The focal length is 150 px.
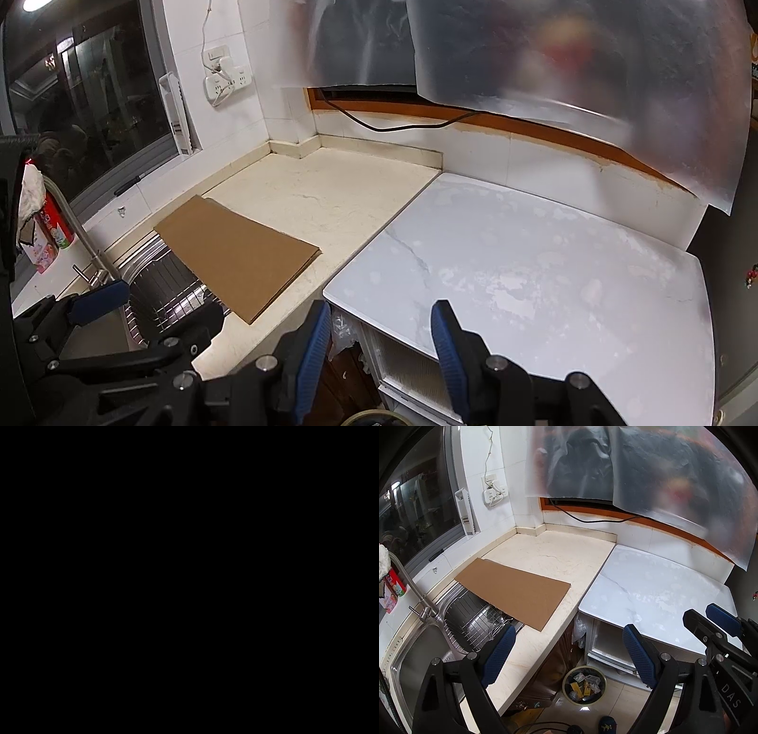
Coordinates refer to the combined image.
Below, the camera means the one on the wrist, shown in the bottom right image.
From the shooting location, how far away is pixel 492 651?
0.074m

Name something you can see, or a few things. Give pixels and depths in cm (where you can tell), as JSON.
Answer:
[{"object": "trash bin", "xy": [585, 683], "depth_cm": 74.5}, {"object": "table", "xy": [549, 553], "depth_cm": 57.3}, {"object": "flat cardboard sheet", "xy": [511, 591], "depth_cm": 42.4}, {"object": "sink", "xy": [415, 653]}]

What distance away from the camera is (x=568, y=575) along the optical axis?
1.542 feet

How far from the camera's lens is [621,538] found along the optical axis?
584 mm

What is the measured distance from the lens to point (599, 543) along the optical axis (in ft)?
2.002

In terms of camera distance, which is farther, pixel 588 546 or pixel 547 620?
pixel 588 546

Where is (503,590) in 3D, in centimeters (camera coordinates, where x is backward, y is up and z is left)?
(-43.2, -1.3, 20.3)

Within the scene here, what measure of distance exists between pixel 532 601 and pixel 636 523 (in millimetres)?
484

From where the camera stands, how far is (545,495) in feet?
1.722

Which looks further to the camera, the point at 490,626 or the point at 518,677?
the point at 490,626

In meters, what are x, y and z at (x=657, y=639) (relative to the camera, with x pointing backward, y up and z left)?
(-0.288, -0.130, -0.218)

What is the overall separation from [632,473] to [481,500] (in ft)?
2.096

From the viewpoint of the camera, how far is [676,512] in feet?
1.119

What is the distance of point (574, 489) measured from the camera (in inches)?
18.71

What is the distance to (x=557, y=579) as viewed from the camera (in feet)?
1.503

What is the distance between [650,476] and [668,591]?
372mm

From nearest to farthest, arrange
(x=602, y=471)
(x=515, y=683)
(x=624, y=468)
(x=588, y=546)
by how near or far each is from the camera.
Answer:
(x=515, y=683) < (x=624, y=468) < (x=602, y=471) < (x=588, y=546)

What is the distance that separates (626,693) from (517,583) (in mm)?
964
